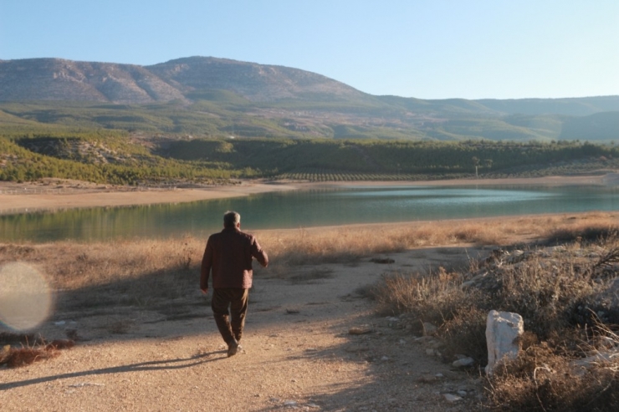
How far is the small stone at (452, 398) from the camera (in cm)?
520.7
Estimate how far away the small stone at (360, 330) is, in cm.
781.6
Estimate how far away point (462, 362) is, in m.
6.094
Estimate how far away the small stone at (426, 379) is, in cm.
578.9
